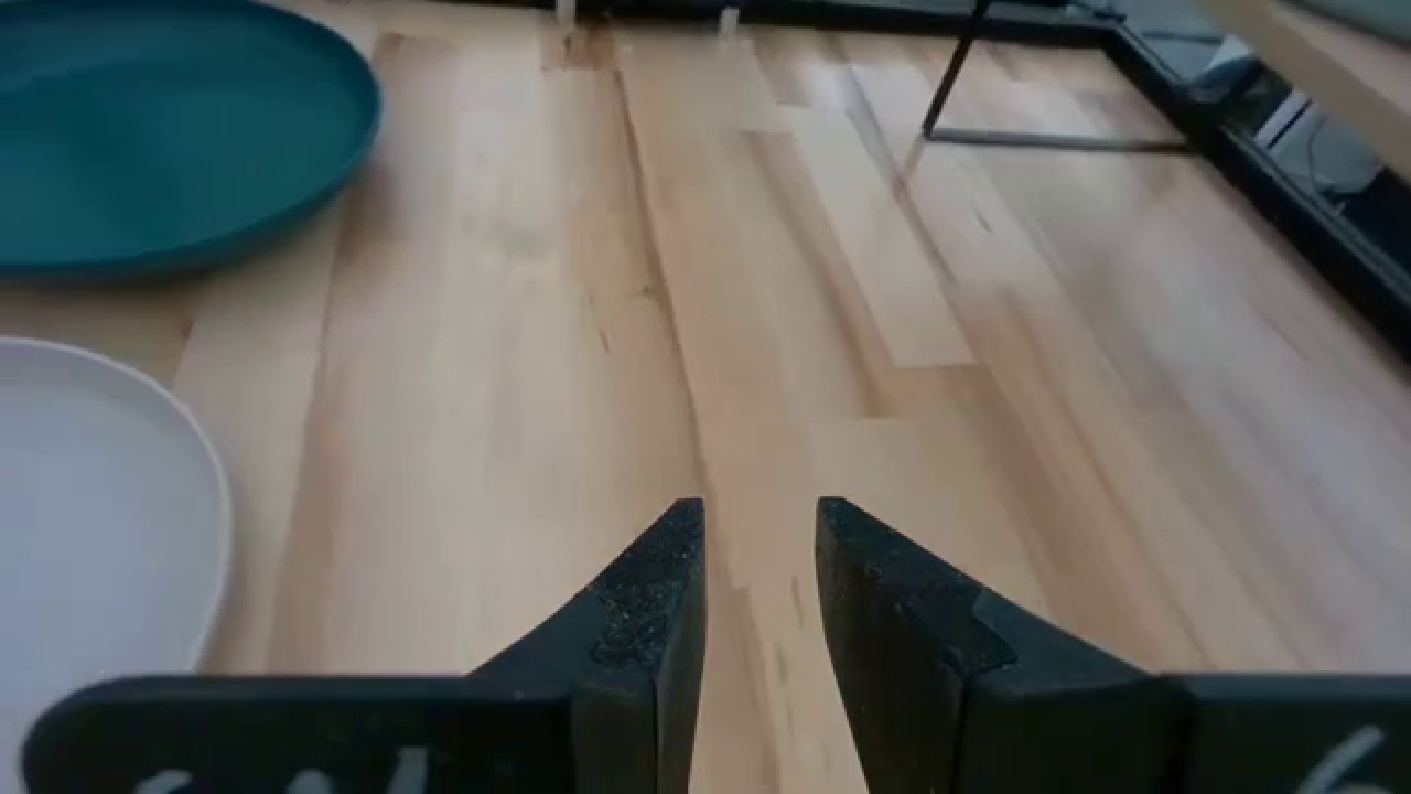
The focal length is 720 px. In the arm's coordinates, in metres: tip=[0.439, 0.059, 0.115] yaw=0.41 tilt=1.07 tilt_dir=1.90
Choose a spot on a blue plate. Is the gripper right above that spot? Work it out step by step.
Blue plate: at (192, 109)
Going straight down, the gripper lands at: (678, 747)
Offset right in the picture ≈ -0.240 m
Offset up in the picture ≈ 0.267 m
Picture right, in the arm's axes = (cos(yaw), sin(yaw)) = (cos(0.41), sin(0.41)) = (0.917, 0.399)
Picture up, in the arm's axes = (-sin(yaw), cos(yaw)) = (-0.399, 0.917)
Move = offset right · picture right + offset up · picture up = -0.240 · (0.917, 0.399) + 0.267 · (-0.399, 0.917) = (-0.327, 0.149) m
Goal = tip + move = (0.439, 0.059) + (-0.327, 0.149) = (0.112, 0.208) m
Distance to move = √((-0.327)² + 0.149²) = 0.359 m
Lined up (within 0.02 m)? 0.359 ≥ 0.02, so no
